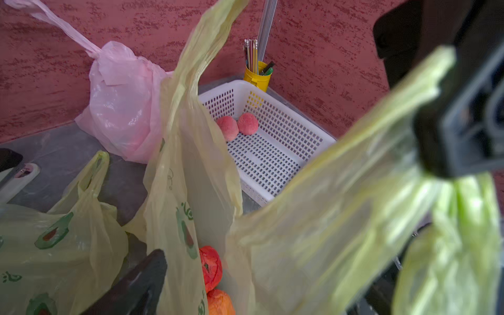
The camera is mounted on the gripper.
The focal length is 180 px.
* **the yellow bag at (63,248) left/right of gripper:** Left
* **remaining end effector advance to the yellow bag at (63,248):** 12 centimeters
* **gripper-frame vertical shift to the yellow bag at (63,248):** Down: 15 centimeters
